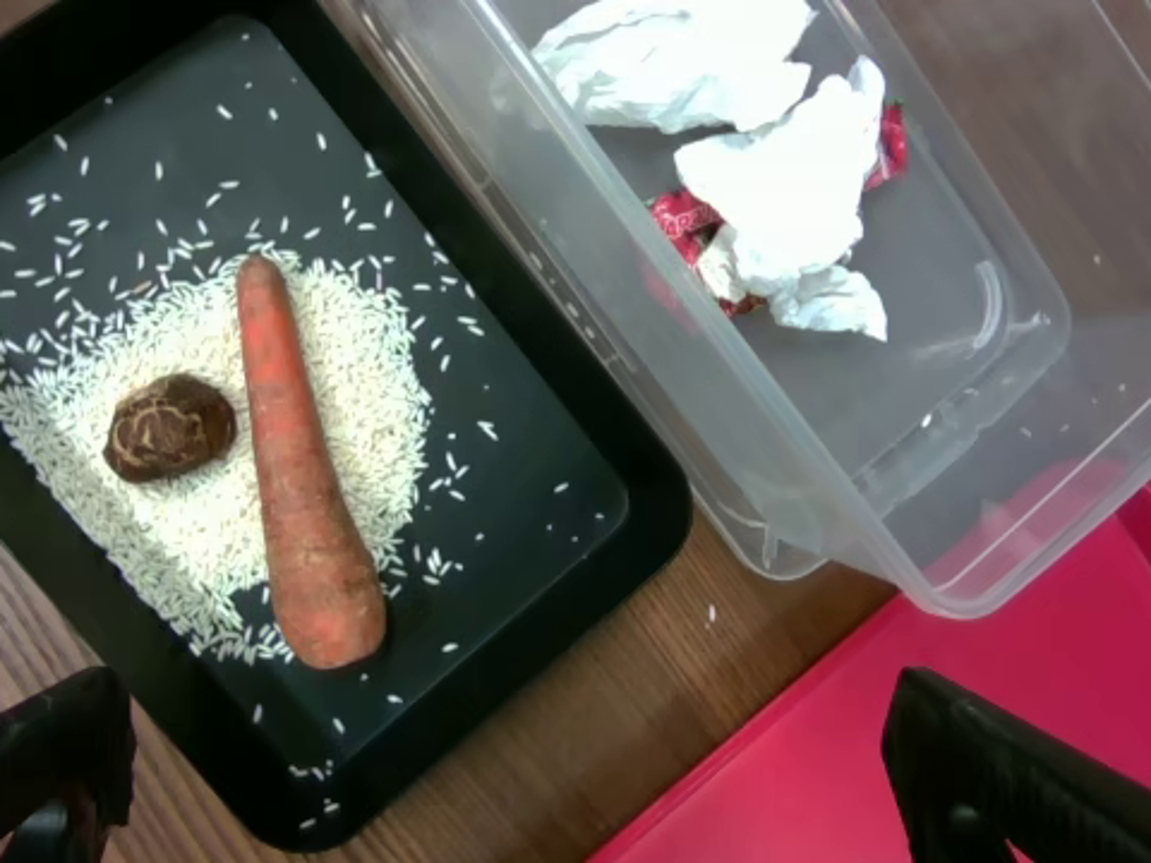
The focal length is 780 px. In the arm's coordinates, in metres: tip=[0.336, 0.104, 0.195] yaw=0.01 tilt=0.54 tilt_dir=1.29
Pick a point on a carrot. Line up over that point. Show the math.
Carrot: pixel (329, 600)
Where the gripper would land: (420, 553)
Error right in the image ~ -0.031 m
Error up in the image ~ -0.012 m
Image right, in the arm's axes = (cos(yaw), sin(yaw)) = (cos(0.01), sin(0.01)) = (1.000, 0.010)
Image up, in the arm's axes = (-sin(yaw), cos(yaw)) = (-0.010, 1.000)
Move = error right * image right + error up * image up = -0.031 * (1.000, 0.010) + (-0.012) * (-0.010, 1.000) = (-0.031, -0.012) m
New position = tip + move = (0.336, 0.104) + (-0.031, -0.012) = (0.305, 0.092) m
Length of the move = sqrt((-0.031)**2 + (-0.012)**2) = 0.033 m
Lined up to begin with (within 0.02 m)? 0.033 >= 0.02, so no
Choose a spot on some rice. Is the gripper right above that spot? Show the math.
Rice: pixel (173, 528)
Where the gripper would land: (420, 553)
Error right in the image ~ -0.088 m
Error up in the image ~ 0.009 m
Image right, in the arm's axes = (cos(yaw), sin(yaw)) = (cos(0.01), sin(0.01)) = (1.000, 0.010)
Image up, in the arm's axes = (-sin(yaw), cos(yaw)) = (-0.010, 1.000)
Move = error right * image right + error up * image up = -0.088 * (1.000, 0.010) + 0.009 * (-0.010, 1.000) = (-0.088, 0.008) m
New position = tip + move = (0.336, 0.104) + (-0.088, 0.008) = (0.248, 0.112) m
Length of the move = sqrt((-0.088)**2 + 0.008**2) = 0.088 m
Lined up (within 0.02 m)? 0.088 >= 0.02, so no
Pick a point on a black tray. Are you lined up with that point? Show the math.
Black tray: pixel (111, 73)
Where the gripper would land: (420, 553)
Error right in the image ~ -0.115 m
Error up in the image ~ 0.173 m
Image right, in the arm's axes = (cos(yaw), sin(yaw)) = (cos(0.01), sin(0.01)) = (1.000, 0.010)
Image up, in the arm's axes = (-sin(yaw), cos(yaw)) = (-0.010, 1.000)
Move = error right * image right + error up * image up = -0.115 * (1.000, 0.010) + 0.173 * (-0.010, 1.000) = (-0.117, 0.172) m
New position = tip + move = (0.336, 0.104) + (-0.117, 0.172) = (0.219, 0.276) m
Length of the move = sqrt((-0.117)**2 + 0.172**2) = 0.208 m
Lined up (within 0.02 m)? 0.208 >= 0.02, so no
